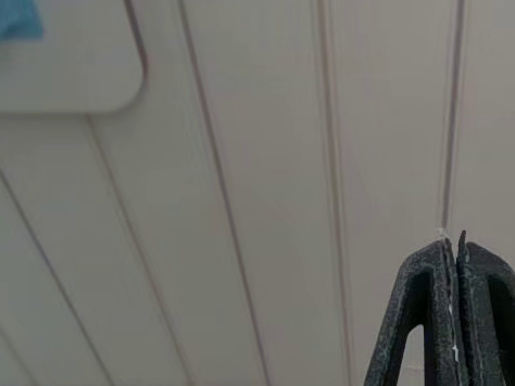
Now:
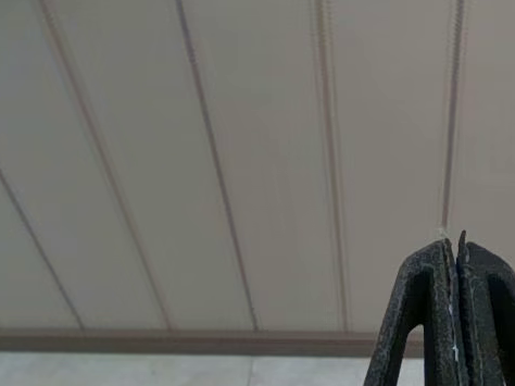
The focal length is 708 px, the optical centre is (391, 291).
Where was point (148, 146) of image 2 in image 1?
[182, 252]
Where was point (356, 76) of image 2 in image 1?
[362, 202]
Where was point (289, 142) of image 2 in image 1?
[304, 251]
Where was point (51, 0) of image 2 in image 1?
[107, 147]
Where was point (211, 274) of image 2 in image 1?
[232, 350]
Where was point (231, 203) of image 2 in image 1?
[252, 296]
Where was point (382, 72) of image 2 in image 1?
[385, 199]
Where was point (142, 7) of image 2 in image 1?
[183, 152]
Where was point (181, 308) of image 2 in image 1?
[205, 376]
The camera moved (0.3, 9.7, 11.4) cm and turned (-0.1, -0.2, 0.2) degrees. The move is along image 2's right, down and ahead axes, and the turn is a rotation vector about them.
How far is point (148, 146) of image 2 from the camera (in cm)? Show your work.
Same point in image 1: (182, 252)
Lens distortion: small
With the camera's turn undone = (182, 252) rotated by (0.1, 0.2, -0.2) degrees = (185, 252)
Parallax in y = 252 - 146 = 106 px
Pixels from centre = 252 - 291 = -39 px
Depth = (focal length * move down - pixels from centre * move ahead) / parallax = (708 * 9.7 - (-39) * 11.4) / 106 = (6867.6 - (-444.6)) / 106 = 7312.2 / 106 = 69.0 cm
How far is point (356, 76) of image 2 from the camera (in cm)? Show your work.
Same point in image 1: (362, 202)
Lens distortion: small
With the camera's turn undone = (362, 202) rotated by (0.1, 0.2, -0.2) degrees = (364, 201)
Parallax in y = 201 - 76 = 125 px
Pixels from centre = 201 - 291 = -90 px
Depth = (focal length * move down - pixels from centre * move ahead) / parallax = (708 * 9.7 - (-90) * 11.4) / 125 = (6867.6 - (-1026)) / 125 = 7893.6 / 125 = 63.1 cm
